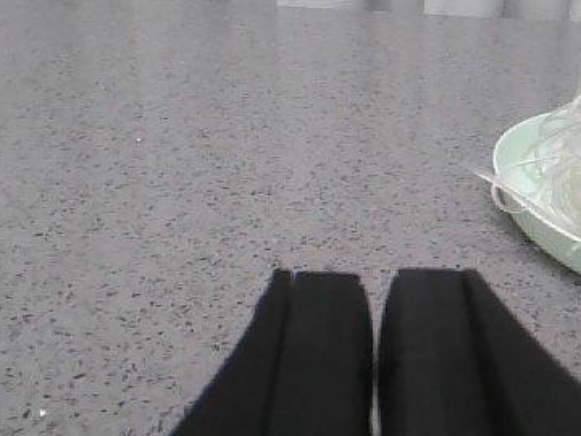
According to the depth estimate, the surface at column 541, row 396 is 80 millimeters from the camera.
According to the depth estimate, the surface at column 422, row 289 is 111 millimeters from the camera.
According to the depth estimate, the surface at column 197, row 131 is 426 millimeters from the camera.
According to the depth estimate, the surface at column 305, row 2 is 691 millimeters from the camera.
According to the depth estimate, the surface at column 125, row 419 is 236 millimeters from the camera.
